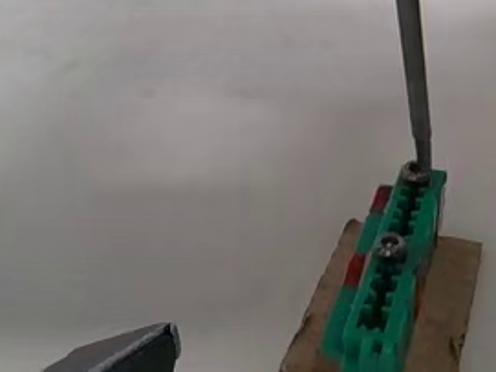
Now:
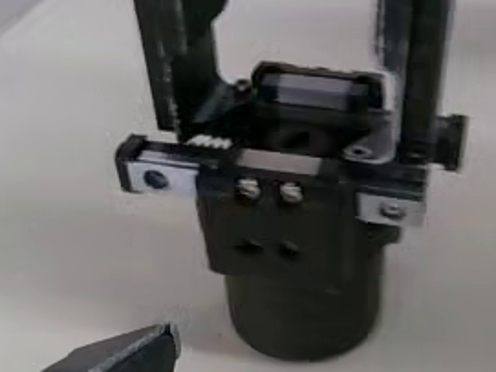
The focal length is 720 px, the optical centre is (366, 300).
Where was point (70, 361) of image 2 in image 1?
on the gripper
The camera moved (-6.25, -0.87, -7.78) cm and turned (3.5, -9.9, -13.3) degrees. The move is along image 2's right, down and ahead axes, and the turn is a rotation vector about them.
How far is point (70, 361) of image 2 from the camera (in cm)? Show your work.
Same point in image 1: it moves with the camera, so can't triangulate
Depth by eye ≈ 7.7 cm
